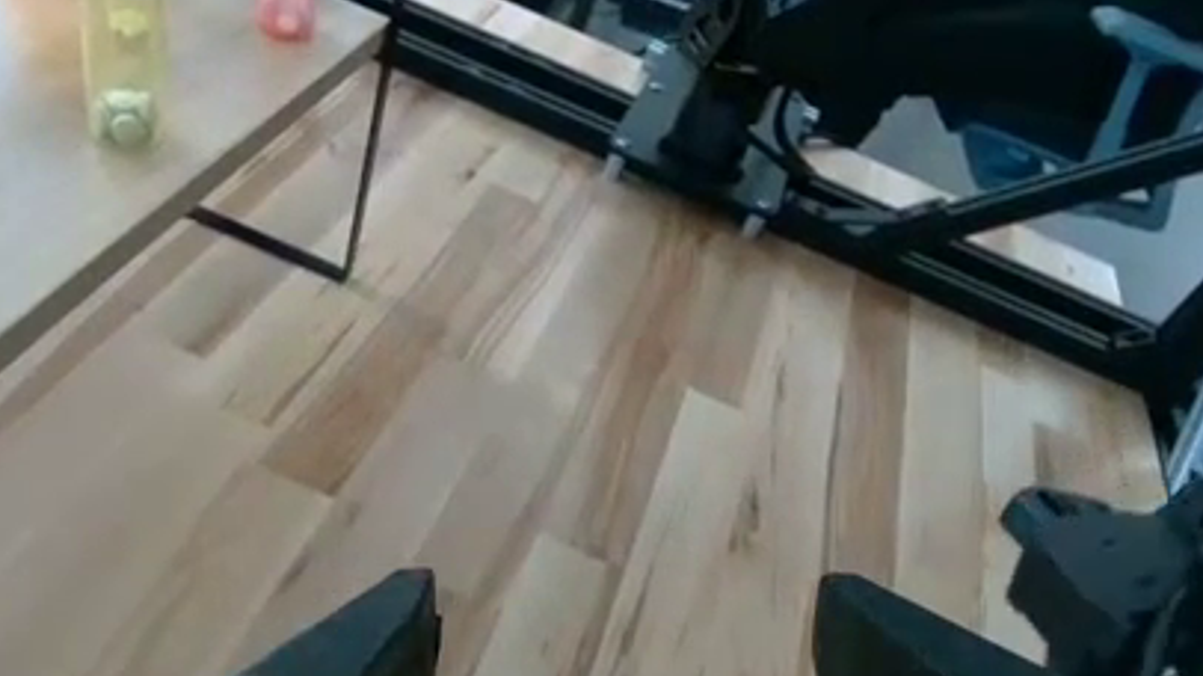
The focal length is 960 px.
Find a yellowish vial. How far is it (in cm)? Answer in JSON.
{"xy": [125, 42], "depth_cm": 29.6}
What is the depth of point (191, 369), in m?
0.458
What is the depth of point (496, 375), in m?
0.516
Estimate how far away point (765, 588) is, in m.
0.468
